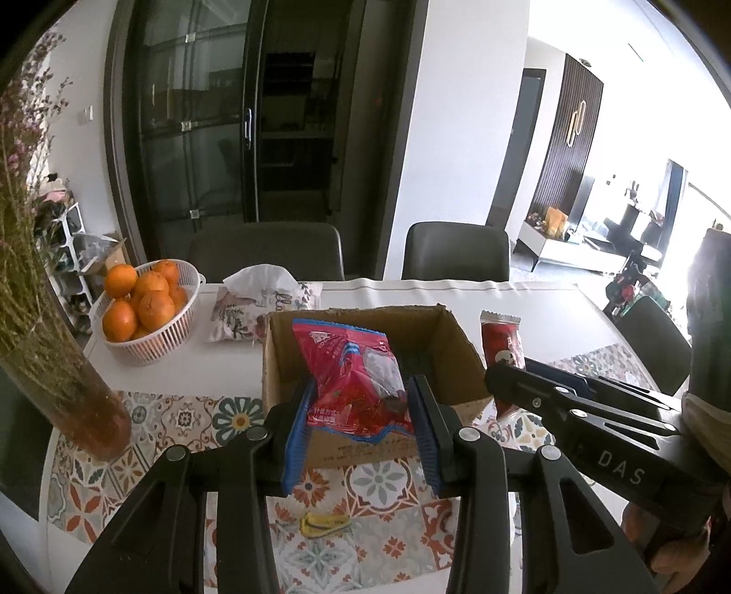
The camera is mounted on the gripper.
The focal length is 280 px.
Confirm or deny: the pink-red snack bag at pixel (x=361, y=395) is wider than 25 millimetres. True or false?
true

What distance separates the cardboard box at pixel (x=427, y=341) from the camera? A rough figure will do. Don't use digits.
four hundred five millimetres

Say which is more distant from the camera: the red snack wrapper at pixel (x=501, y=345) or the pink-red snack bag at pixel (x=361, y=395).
the red snack wrapper

